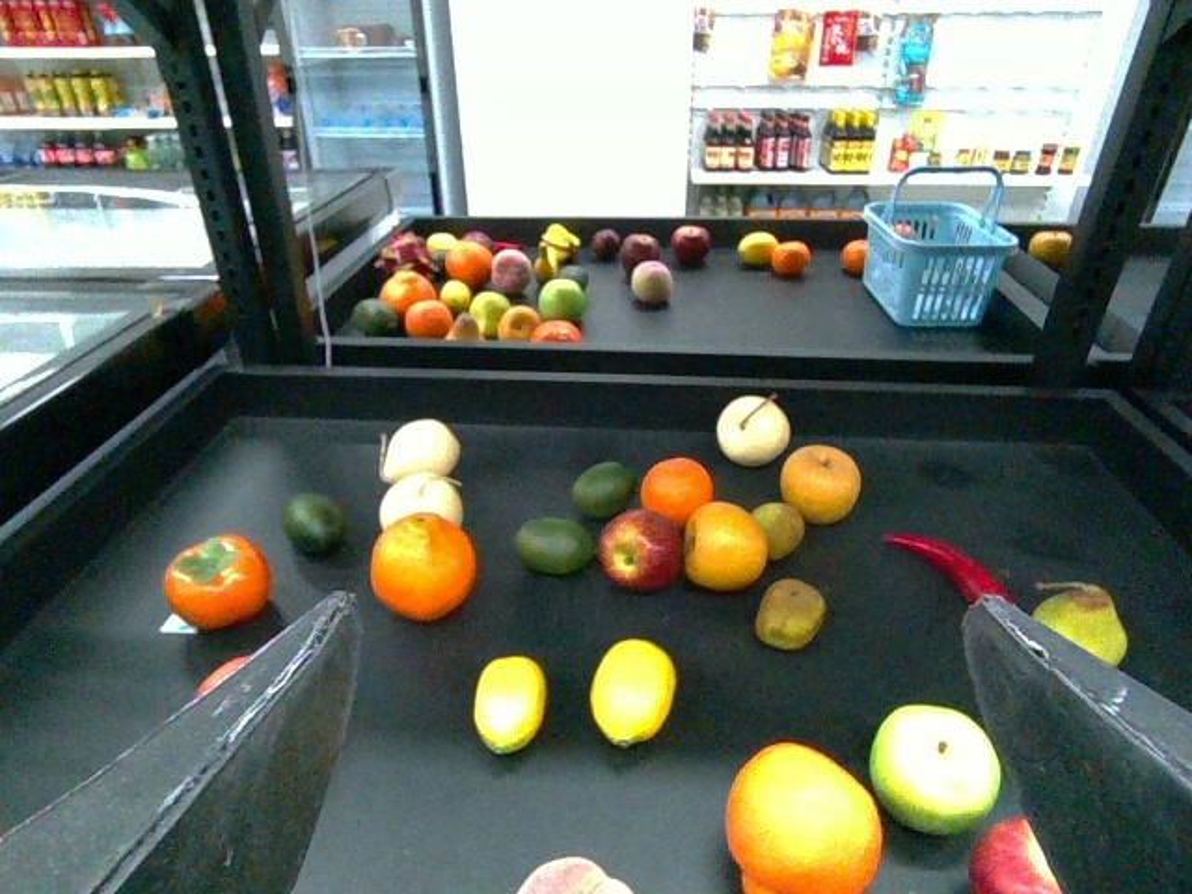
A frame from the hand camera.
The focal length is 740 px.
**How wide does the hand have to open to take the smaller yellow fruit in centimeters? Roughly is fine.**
6 cm.

